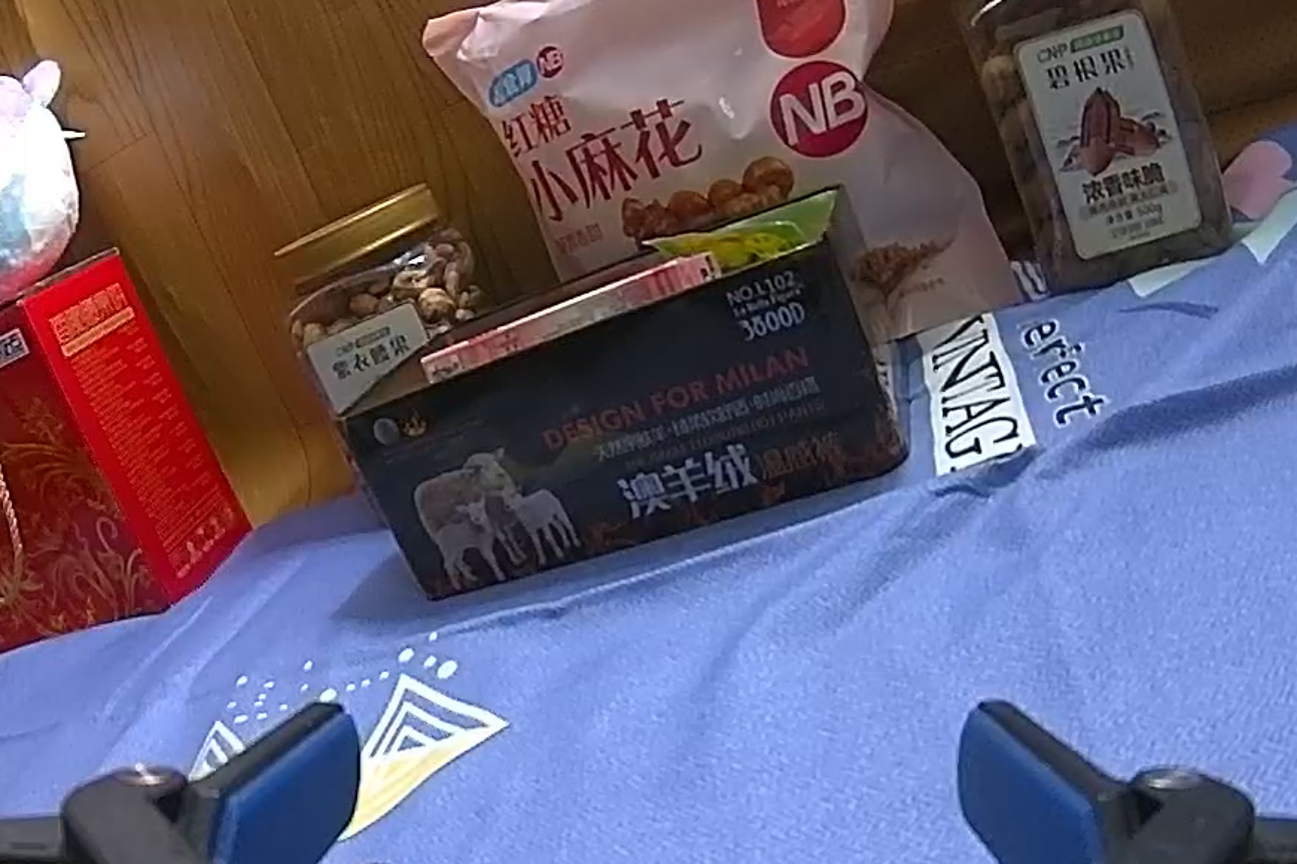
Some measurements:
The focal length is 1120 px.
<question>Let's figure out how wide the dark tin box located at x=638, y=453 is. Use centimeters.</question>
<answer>10.4 centimeters</answer>
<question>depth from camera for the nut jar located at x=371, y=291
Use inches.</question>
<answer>21.2 inches</answer>
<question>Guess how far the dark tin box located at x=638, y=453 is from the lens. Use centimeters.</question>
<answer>39.9 centimeters</answer>
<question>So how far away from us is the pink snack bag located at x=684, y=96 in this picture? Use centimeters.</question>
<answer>48.2 centimeters</answer>
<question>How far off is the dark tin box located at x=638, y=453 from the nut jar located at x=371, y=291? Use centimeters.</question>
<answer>20.9 centimeters</answer>
